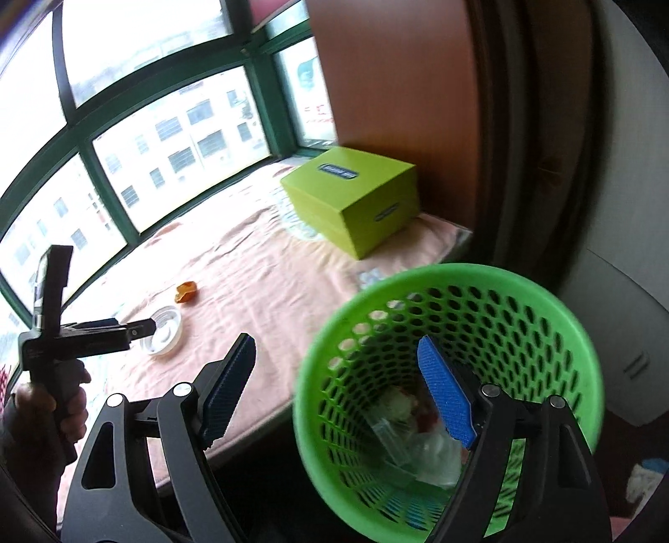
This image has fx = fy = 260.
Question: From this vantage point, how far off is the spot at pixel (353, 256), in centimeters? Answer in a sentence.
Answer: It's 36.5 cm away.

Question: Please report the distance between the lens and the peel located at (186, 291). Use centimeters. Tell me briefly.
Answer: About 39.1 cm from the camera.

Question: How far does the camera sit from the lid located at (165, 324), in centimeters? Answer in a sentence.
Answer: It's 35.8 cm away.

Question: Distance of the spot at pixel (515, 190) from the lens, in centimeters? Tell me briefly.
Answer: About 51.2 cm from the camera.

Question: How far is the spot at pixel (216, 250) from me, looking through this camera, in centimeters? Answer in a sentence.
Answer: It's roughly 49.0 cm from the lens.

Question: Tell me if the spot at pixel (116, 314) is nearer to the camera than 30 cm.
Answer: Nope

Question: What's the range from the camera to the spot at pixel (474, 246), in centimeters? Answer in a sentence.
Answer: It's roughly 37.1 cm from the lens.

